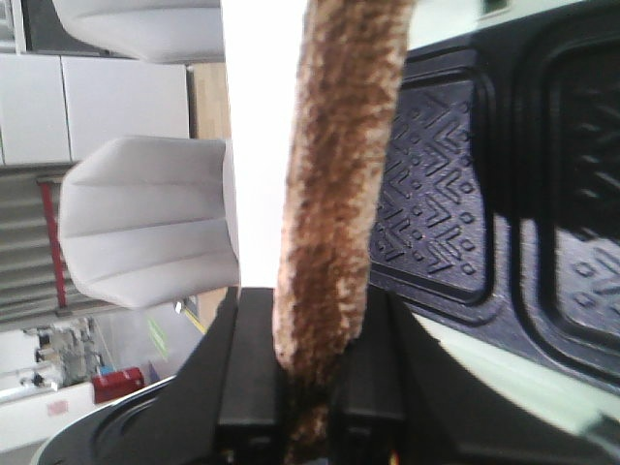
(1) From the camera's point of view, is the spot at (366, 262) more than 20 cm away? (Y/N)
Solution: N
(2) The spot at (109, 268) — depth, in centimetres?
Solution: 132.7 cm
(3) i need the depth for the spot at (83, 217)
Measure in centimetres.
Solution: 134.8 cm
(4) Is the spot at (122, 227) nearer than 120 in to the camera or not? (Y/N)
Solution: Y
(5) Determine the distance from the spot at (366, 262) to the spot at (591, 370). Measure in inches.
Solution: 5.5 in
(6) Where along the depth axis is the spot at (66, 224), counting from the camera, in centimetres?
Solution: 136.1 cm
